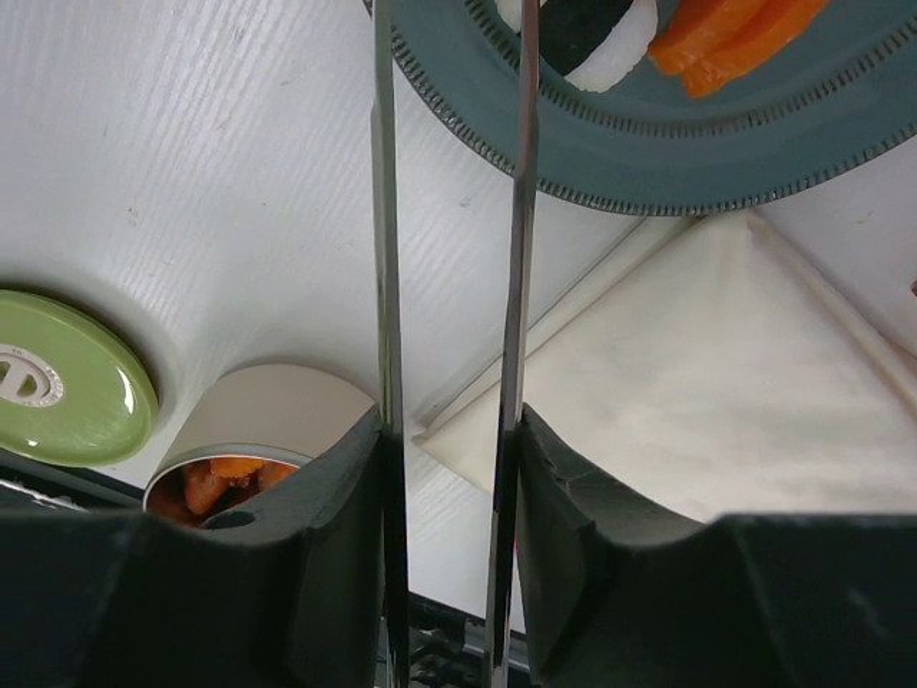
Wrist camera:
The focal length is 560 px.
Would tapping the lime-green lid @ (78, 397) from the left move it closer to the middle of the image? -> Yes
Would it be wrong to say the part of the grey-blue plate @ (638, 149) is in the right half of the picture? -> No
